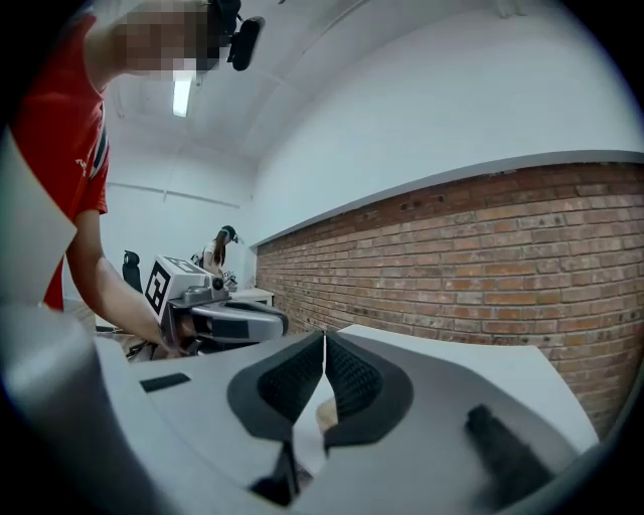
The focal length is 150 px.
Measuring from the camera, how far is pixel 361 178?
2.725 ft

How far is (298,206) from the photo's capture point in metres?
1.32

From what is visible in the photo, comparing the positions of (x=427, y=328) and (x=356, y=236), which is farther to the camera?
(x=356, y=236)

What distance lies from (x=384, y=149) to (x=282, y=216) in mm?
1158

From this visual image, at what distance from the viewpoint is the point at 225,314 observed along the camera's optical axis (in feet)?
0.45

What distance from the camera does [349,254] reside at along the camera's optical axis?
1035 mm

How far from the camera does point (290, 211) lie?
1.43 m

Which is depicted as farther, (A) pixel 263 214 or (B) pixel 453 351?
(A) pixel 263 214

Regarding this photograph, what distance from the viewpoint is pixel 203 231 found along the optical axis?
81.17 inches

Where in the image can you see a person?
(216, 246)

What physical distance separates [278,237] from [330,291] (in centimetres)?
113.2

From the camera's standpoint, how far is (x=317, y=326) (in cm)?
121.0

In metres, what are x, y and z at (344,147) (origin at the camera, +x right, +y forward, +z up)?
(0.150, 0.953, 0.799)

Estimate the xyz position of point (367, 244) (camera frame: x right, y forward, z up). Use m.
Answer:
(0.276, 0.934, 0.082)

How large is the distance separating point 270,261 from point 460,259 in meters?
2.03

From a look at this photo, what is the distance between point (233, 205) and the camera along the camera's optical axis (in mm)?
2394

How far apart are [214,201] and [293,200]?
1.77 m

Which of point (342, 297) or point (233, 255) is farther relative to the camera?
point (233, 255)
